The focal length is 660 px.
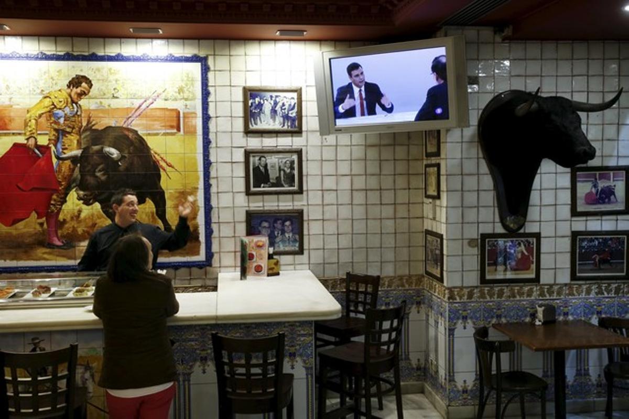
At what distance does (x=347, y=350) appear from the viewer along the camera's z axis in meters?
4.84

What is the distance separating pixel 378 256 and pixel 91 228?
255cm

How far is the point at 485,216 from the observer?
5.53 metres

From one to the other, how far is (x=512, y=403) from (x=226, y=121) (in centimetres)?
347

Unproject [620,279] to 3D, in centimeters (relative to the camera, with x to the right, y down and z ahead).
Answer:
(265, 61, 571)

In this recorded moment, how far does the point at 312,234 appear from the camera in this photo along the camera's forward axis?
600 cm

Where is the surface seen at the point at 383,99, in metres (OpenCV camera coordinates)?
(0.56, -0.89, 5.33)

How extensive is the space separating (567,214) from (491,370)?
1.48 meters

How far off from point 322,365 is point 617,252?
2842mm

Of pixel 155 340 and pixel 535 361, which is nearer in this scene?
pixel 155 340

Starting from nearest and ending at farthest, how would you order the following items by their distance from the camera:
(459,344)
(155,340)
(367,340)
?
1. (155,340)
2. (367,340)
3. (459,344)

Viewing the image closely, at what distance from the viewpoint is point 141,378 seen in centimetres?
358

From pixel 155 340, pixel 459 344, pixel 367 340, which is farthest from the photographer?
pixel 459 344

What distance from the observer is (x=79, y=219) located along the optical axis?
5645 mm

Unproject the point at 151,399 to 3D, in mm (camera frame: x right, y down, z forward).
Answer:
(-906, 1057, 3652)

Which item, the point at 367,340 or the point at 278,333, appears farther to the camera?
the point at 367,340

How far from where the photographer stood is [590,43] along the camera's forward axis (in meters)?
5.61

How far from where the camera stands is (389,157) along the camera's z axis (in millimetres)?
6066

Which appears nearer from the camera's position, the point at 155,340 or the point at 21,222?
the point at 155,340

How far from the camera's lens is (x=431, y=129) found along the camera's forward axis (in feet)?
17.4

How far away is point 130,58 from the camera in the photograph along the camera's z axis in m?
5.65

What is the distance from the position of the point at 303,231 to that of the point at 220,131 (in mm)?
1166

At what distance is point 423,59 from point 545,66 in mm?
1180
